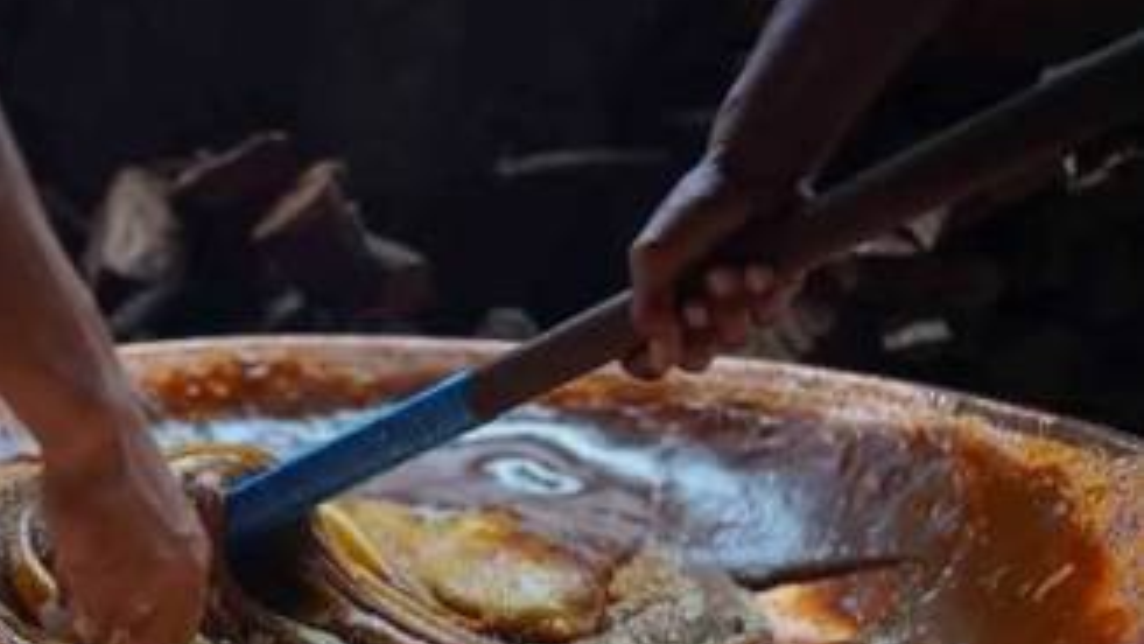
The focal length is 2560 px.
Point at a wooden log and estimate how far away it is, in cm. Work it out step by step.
Position in the image: (134, 232)
Edge pixels: (127, 278), (148, 169)
Span in the image = √((148 − 127)² + (278 − 169)²) = 111 px
Physical span ≈ 13.0 cm
Distance = focal length × physical span ÷ span in the image = 2560 × 13.0 ÷ 111 = 299.8 cm
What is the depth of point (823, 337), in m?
2.837
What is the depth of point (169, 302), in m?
3.026
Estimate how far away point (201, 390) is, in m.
2.264
